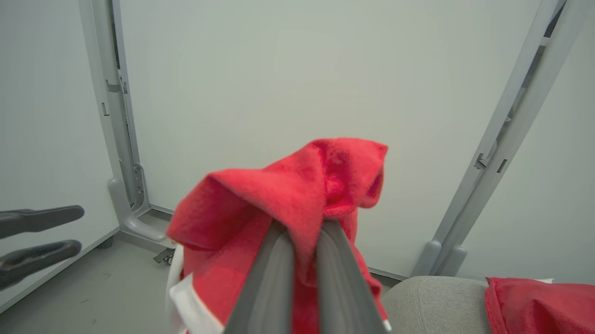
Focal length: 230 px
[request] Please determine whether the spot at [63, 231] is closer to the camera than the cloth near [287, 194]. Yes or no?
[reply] no
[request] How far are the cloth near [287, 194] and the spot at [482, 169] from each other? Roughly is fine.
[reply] The real-world distance between the cloth near [287, 194] and the spot at [482, 169] is approximately 63 centimetres.
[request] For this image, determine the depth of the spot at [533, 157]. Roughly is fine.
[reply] The spot at [533, 157] lies at roughly 49 centimetres from the camera.
